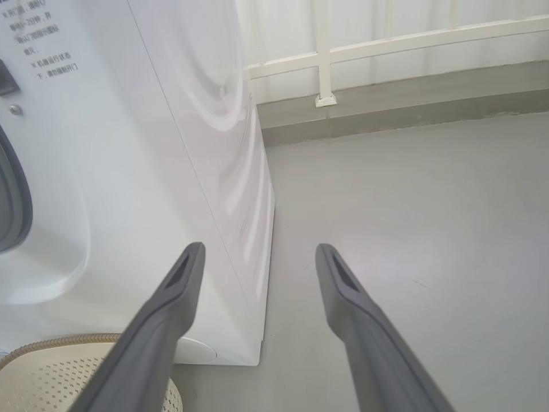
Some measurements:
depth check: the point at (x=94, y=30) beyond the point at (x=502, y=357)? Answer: Nope
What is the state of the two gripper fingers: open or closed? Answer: Open
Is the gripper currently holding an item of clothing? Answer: No, there is nothing between the gripper's fingers.
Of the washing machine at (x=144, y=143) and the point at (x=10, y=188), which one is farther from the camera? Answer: The point at (x=10, y=188)
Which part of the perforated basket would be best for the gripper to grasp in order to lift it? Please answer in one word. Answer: Rim
